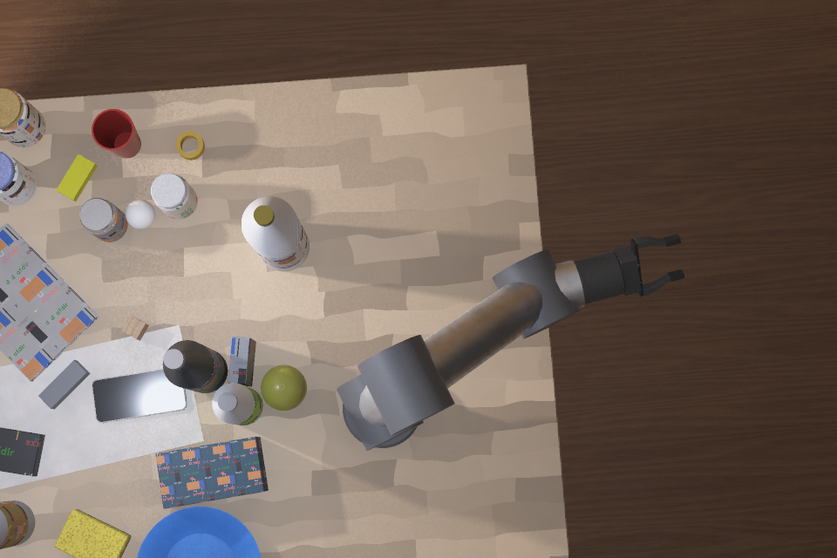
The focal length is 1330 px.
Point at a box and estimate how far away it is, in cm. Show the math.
Location: (241, 361)
Opposite edges: (239, 384), (244, 337)
Apparent span = √((244 − 239)² + (384 − 337)²) = 47 px
Actual span ≈ 7.8 cm
Distance from the camera = focal length × actual span ÷ apparent span = 1330 × 7.8 ÷ 47 = 220.7 cm
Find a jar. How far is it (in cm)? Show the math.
Location: (103, 220)
Opposite edges: (93, 234), (113, 205)
Apparent span = √((113 − 93)² + (234 − 205)²) = 35 px
Actual span ≈ 5.9 cm
Distance from the camera = focal length × actual span ÷ apparent span = 1330 × 5.9 ÷ 35 = 224.2 cm
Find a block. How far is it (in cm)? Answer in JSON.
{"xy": [135, 328], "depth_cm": 226.2}
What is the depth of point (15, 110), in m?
2.200
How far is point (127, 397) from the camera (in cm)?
226.9
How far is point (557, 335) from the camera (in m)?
3.053
